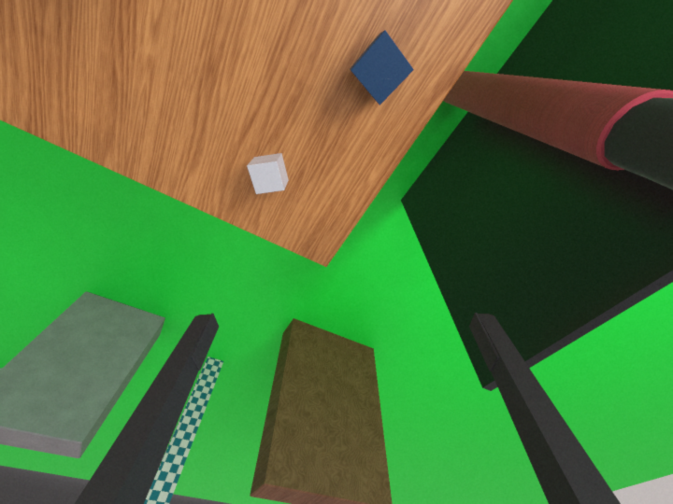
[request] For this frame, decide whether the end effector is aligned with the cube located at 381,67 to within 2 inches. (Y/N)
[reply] N.
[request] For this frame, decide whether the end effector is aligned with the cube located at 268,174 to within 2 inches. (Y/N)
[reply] N.
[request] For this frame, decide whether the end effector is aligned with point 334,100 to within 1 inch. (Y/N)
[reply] N.
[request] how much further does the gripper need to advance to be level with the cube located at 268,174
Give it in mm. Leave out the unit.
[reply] 260
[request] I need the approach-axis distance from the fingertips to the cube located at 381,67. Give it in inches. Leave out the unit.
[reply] 10.1
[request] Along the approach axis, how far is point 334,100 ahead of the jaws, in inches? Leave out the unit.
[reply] 11.8
